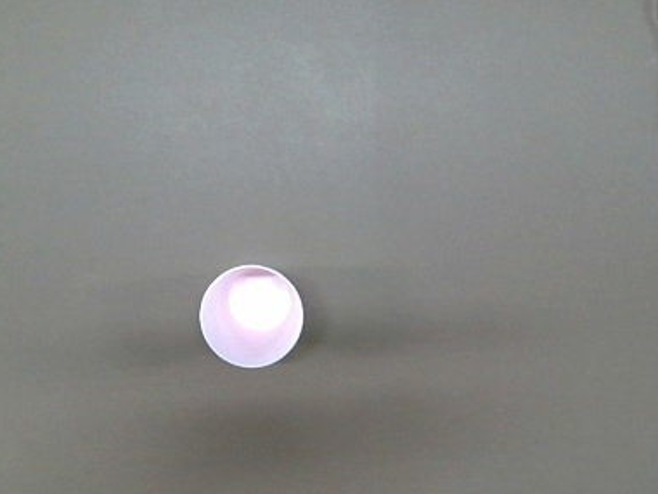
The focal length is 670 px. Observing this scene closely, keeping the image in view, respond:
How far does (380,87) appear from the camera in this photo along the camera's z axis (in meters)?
0.562

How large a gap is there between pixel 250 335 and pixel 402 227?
158 millimetres

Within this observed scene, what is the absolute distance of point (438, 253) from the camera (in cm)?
57.5

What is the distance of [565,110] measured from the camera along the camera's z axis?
1.867 ft

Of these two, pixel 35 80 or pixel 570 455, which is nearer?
pixel 35 80

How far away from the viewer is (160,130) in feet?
1.831

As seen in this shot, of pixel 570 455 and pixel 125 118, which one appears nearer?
pixel 125 118

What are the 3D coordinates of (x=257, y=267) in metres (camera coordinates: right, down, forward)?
(-0.057, 0.017, 0.533)

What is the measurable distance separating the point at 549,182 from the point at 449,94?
0.113 m

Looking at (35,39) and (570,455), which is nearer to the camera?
(35,39)

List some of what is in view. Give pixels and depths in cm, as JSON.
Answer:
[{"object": "cup", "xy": [251, 314], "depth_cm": 53.0}]

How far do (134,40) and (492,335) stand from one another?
389 mm

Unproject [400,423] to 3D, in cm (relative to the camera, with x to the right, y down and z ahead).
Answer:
(6.3, 15.6, 58.6)

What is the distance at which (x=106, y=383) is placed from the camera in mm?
574

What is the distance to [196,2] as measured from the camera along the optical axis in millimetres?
551

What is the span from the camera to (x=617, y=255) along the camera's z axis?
58.1 cm

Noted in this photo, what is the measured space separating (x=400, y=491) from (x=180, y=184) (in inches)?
13.03

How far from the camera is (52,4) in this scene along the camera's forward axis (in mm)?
546
